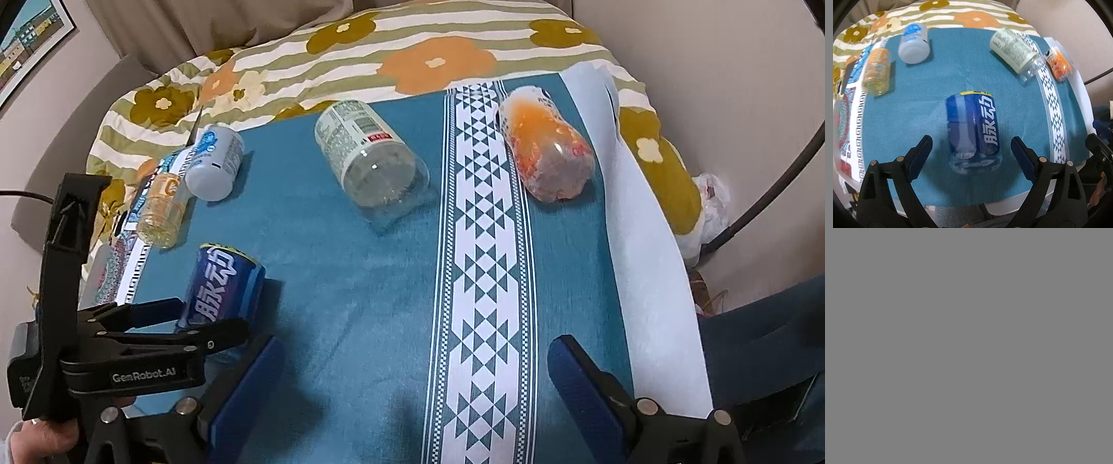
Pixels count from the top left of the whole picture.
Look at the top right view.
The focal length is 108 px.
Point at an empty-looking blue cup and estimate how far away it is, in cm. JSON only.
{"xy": [973, 129], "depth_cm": 10.2}
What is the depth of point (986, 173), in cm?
14.5
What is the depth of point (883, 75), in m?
0.13
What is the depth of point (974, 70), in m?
0.19
